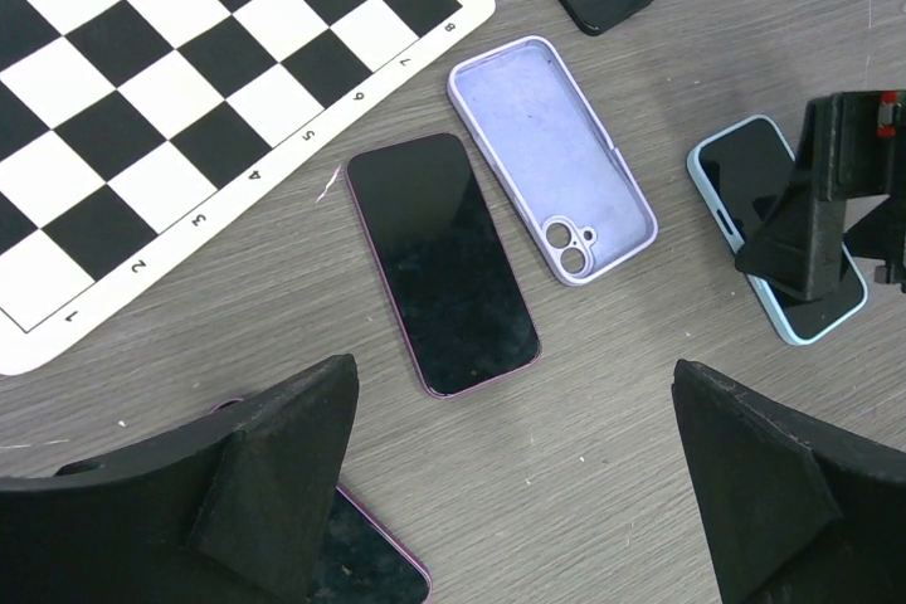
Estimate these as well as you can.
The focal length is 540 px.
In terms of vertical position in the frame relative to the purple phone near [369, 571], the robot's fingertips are further up.
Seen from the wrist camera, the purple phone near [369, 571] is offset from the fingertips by 76 mm to the left.
